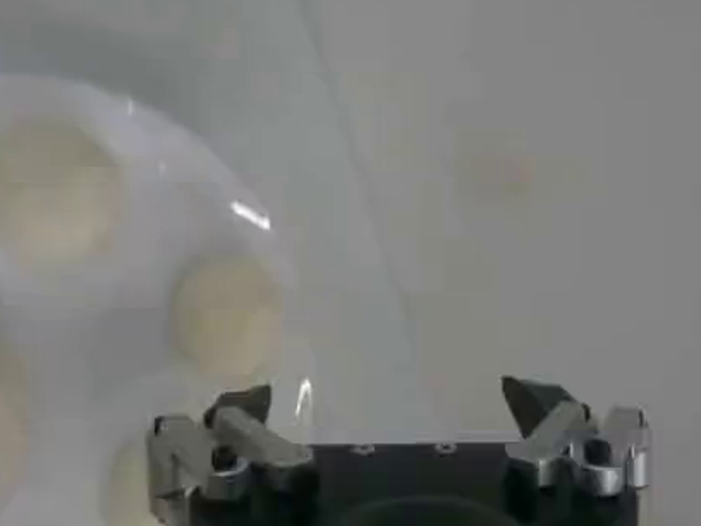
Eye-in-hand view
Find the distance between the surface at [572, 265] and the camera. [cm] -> About 48.1 centimetres.
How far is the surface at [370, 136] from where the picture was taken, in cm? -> About 58.0 centimetres.
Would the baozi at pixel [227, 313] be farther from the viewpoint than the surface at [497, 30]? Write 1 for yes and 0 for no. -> 0
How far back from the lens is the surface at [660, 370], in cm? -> About 45.3 centimetres.
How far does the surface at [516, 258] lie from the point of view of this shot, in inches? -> About 20.1 inches.
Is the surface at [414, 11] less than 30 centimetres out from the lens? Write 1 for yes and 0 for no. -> 0
